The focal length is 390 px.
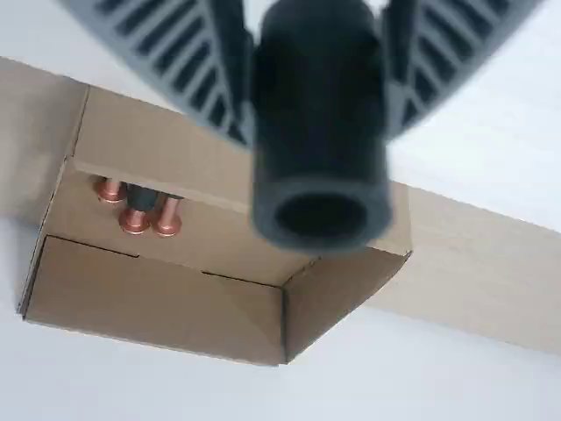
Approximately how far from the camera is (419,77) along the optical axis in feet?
0.283

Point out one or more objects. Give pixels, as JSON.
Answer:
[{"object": "box", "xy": [220, 299]}, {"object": "black sleeve", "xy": [320, 141]}]
